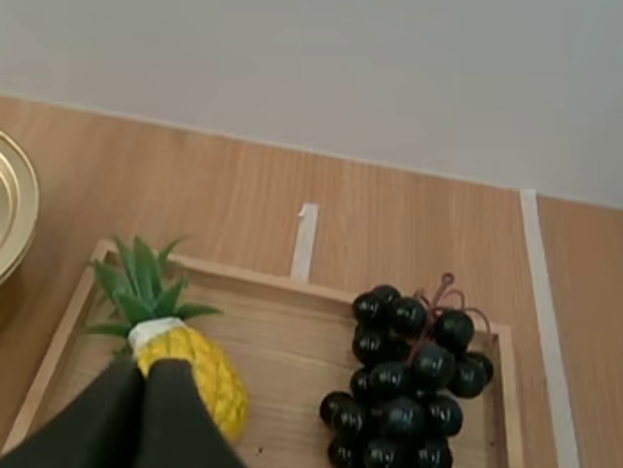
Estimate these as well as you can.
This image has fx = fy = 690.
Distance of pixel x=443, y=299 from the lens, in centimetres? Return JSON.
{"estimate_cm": 47.3}
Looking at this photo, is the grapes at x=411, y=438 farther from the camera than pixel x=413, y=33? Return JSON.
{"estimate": false}
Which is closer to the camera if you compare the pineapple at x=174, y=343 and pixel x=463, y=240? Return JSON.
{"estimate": "pineapple at x=174, y=343"}
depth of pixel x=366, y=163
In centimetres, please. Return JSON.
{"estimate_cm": 55.2}
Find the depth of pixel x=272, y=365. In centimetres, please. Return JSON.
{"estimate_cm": 40.8}
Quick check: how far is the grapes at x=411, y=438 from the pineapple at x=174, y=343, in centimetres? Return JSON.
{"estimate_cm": 12.3}
